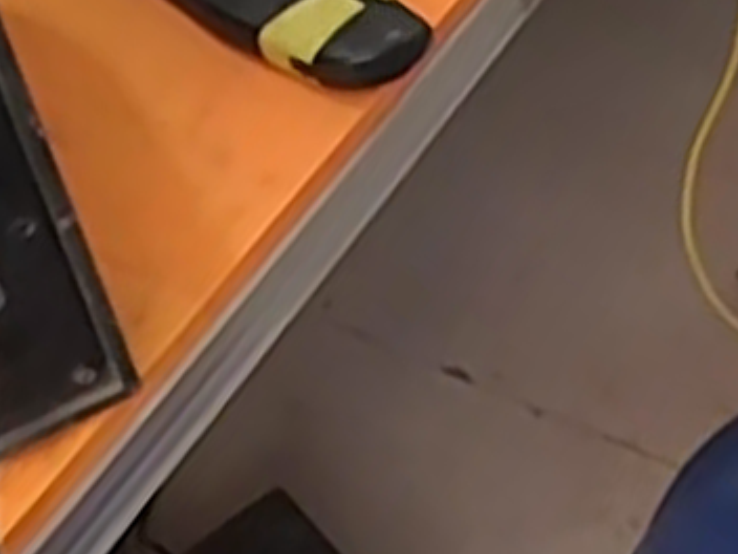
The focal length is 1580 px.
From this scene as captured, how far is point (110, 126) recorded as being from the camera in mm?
515

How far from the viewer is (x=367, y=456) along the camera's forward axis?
1090 mm

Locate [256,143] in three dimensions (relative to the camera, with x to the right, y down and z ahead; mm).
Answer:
(-35, -42, 493)

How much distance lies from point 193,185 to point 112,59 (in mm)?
74

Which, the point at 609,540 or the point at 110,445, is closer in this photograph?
the point at 110,445

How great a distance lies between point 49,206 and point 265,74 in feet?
0.492

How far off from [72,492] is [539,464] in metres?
0.631

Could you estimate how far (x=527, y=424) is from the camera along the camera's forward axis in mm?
1049

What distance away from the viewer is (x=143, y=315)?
455 millimetres

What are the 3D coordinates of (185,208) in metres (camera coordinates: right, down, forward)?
(-0.056, -0.021, 0.481)

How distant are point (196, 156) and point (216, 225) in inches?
1.29

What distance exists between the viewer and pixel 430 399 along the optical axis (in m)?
1.087

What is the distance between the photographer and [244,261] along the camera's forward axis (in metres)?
0.465

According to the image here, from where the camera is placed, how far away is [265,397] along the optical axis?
3.641 ft

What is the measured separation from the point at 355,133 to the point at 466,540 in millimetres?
586

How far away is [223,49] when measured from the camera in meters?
0.525

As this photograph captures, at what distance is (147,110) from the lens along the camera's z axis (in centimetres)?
51.6

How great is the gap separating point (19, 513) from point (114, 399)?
0.039 meters

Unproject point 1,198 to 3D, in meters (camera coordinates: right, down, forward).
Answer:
(-0.084, -0.018, 0.366)
